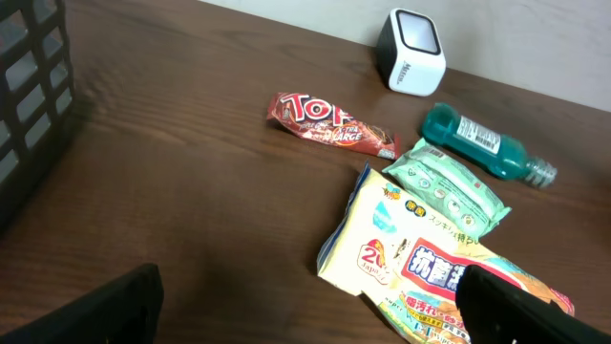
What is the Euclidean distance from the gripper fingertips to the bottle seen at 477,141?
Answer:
15.0 inches
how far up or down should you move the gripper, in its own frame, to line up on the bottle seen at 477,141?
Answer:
down by 2.6 inches
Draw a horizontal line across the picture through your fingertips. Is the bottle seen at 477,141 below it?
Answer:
no
